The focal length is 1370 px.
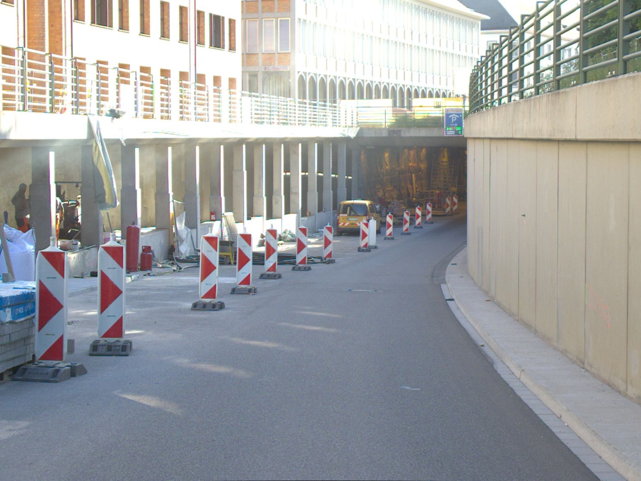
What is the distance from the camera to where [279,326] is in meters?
19.1

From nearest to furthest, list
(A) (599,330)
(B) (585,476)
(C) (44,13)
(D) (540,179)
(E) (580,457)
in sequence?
1. (B) (585,476)
2. (E) (580,457)
3. (A) (599,330)
4. (D) (540,179)
5. (C) (44,13)

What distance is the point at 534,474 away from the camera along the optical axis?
8265 mm

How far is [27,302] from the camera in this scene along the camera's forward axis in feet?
41.2

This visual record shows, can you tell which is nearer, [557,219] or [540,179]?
[557,219]

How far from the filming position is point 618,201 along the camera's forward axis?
456 inches

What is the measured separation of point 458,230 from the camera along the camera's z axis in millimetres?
73191

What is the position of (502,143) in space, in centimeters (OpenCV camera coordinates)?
(326, -172, 2450)

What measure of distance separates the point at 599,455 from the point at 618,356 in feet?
8.96

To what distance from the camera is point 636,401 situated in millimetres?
10758

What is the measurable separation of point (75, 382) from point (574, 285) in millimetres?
5197

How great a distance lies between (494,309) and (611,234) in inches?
384

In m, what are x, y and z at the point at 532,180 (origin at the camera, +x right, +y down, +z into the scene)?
(2.82, -0.80, 18.32)

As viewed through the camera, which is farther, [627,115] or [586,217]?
[586,217]

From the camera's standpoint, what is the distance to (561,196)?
1538 cm

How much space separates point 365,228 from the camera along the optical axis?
223ft

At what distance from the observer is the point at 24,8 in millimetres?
56961

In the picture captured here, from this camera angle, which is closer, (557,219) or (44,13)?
(557,219)

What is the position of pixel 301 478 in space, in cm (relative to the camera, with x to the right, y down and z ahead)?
(-12, 140, 817)

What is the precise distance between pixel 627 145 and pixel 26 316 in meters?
5.62

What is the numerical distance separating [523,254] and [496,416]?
9055 mm

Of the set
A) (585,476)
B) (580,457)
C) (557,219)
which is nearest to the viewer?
(585,476)

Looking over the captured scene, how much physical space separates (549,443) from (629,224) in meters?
2.54
